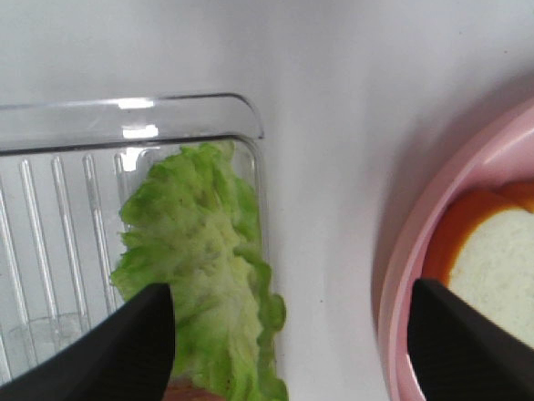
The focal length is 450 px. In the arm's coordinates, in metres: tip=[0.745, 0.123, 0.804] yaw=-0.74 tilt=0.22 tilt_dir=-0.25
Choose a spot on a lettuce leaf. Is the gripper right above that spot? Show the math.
Lettuce leaf: pixel (193, 238)
Spot straight below the gripper: (289, 313)
Gap right in the image ~ -0.025 m
Gap up in the image ~ 0.002 m
Image right, in the arm's axes = (cos(yaw), sin(yaw)) = (cos(-0.74), sin(-0.74)) = (0.738, -0.674)
Image up, in the arm's axes = (-sin(yaw), cos(yaw)) = (0.674, 0.738)
Move = gap right * image right + gap up * image up = -0.025 * (0.738, -0.674) + 0.002 * (0.674, 0.738) = (-0.017, 0.018) m
Goal = tip + move = (0.745, 0.123) + (-0.017, 0.018) = (0.728, 0.141) m
Distance to move = sqrt((-0.017)**2 + 0.018**2) = 0.025 m
Lined up (within 0.02 m)? 0.025 >= 0.02, so no
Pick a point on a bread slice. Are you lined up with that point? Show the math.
Bread slice: pixel (505, 247)
Spot straight below the gripper: (289, 313)
Gap right in the image ~ 0.099 m
Gap up in the image ~ -0.004 m
Image right, in the arm's axes = (cos(yaw), sin(yaw)) = (cos(-0.74), sin(-0.74)) = (0.738, -0.674)
Image up, in the arm's axes = (-sin(yaw), cos(yaw)) = (0.674, 0.738)
Move = gap right * image right + gap up * image up = 0.099 * (0.738, -0.674) + (-0.004) * (0.674, 0.738) = (0.070, -0.070) m
Goal = tip + move = (0.745, 0.123) + (0.070, -0.070) = (0.815, 0.053) m
Distance to move = sqrt(0.070**2 + (-0.070)**2) = 0.099 m
Lined up (within 0.02 m)? 0.099 >= 0.02, so no
